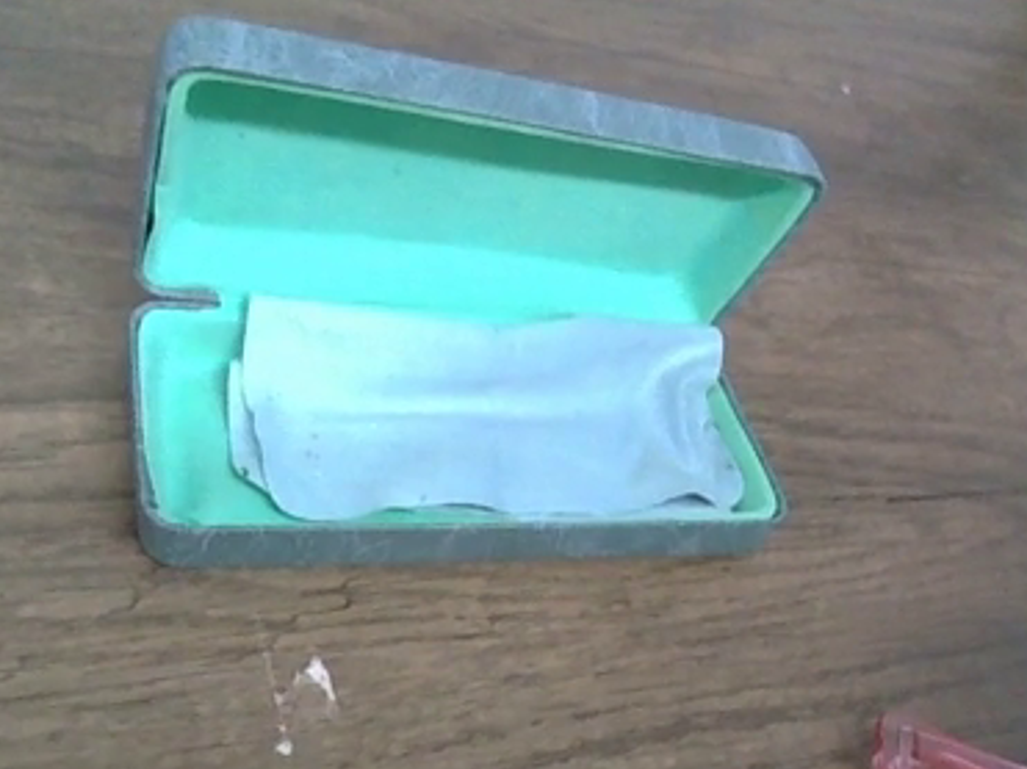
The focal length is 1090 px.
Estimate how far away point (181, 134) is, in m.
0.218
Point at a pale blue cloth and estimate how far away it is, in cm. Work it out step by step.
Location: (474, 410)
Edges: (229, 405), (718, 435)
Size in pixels = sqrt((718 - 229)^2 + (435 - 405)^2) = 490 px
True size: about 13.2 cm
Depth = focal length * true size / size in pixels = 1090 * 13.2 / 490 = 29.4 cm
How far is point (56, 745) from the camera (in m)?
0.202
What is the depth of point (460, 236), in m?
0.279
